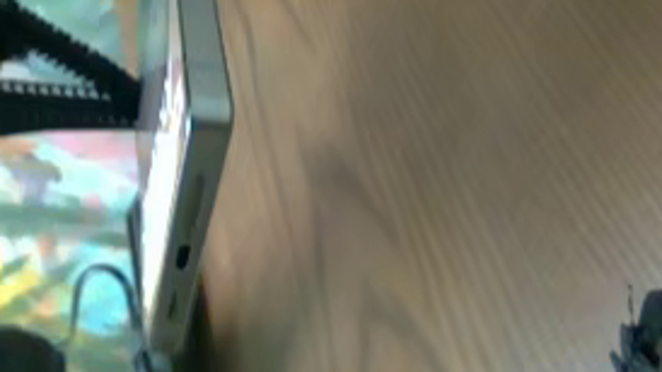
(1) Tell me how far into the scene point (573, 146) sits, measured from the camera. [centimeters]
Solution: 30.4 cm
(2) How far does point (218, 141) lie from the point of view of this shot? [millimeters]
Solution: 147 mm
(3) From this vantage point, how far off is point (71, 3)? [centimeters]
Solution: 88.9 cm
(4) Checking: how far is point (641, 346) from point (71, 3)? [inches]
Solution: 35.1 in
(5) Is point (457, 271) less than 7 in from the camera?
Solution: no
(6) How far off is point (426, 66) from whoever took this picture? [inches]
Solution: 15.0 in
